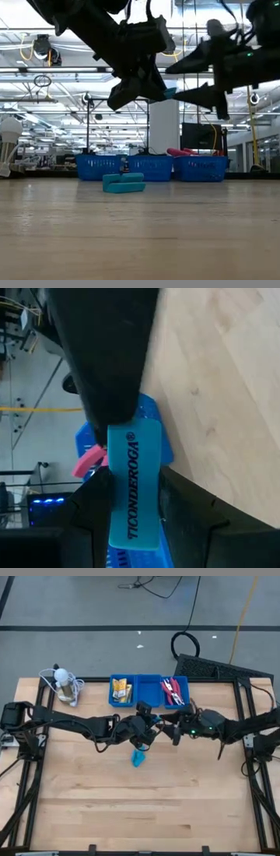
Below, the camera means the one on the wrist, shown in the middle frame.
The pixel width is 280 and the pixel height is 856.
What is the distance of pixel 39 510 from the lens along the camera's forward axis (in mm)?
2053

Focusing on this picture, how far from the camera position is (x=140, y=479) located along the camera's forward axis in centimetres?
9.7

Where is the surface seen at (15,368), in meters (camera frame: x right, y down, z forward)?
(-2.569, -1.235, 4.939)

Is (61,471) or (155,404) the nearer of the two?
(155,404)

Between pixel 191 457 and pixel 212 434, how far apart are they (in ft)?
0.124

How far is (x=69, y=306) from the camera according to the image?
5.9 cm

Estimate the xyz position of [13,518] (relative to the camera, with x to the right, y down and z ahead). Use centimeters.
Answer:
(-135.1, 97.2, 252.9)

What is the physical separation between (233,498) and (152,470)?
0.181 metres

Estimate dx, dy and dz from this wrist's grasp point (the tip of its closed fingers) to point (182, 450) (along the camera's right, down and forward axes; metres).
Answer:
(0.052, 0.006, 0.194)

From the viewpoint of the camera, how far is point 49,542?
3.4 centimetres

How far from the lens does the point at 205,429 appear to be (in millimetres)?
280

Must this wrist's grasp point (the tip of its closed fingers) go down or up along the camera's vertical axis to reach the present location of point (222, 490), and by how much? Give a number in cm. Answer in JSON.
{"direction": "down", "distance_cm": 4.2}

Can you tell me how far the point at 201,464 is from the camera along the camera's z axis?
0.922 feet

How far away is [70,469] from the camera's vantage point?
2.580m

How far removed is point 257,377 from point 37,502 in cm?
222.6

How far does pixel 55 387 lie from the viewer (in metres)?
3.061

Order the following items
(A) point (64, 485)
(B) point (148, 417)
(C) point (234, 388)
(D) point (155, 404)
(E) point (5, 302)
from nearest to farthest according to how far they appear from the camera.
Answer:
(C) point (234, 388)
(B) point (148, 417)
(D) point (155, 404)
(A) point (64, 485)
(E) point (5, 302)

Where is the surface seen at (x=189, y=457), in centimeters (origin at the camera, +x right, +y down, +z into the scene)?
(5.5, 3.3, 29.5)

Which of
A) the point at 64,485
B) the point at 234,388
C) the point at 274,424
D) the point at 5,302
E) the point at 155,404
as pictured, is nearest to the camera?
the point at 274,424

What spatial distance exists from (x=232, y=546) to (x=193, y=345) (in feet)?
0.908

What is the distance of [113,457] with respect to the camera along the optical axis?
0.316 feet

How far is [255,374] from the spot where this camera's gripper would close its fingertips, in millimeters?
183

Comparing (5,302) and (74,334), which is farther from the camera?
(5,302)

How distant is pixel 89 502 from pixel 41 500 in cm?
231.5

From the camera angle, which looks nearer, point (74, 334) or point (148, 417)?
point (74, 334)

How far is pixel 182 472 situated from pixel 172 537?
22.0 cm

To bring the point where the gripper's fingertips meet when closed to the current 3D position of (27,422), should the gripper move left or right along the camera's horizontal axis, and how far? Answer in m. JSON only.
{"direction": "left", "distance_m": 1.897}
